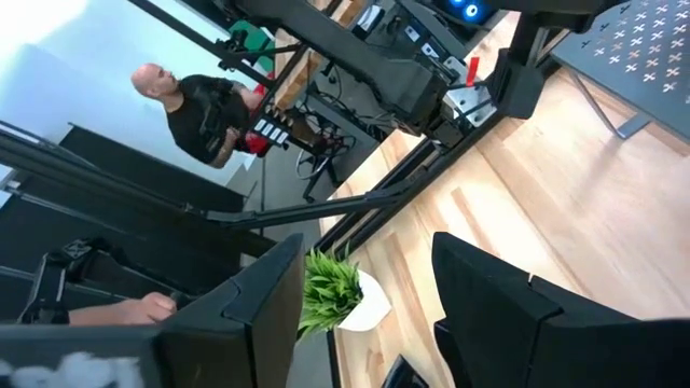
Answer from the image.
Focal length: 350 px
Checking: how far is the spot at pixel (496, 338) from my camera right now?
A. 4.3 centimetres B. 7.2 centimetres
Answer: B
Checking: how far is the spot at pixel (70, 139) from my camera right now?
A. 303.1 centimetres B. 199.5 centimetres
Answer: A
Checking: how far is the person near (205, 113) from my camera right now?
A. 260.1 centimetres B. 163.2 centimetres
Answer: B
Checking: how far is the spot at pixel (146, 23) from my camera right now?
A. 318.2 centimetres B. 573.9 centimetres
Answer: A
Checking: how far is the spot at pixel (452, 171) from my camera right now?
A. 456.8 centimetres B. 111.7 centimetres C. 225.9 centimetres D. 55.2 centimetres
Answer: D
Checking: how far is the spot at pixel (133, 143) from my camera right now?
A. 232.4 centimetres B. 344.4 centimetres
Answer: B
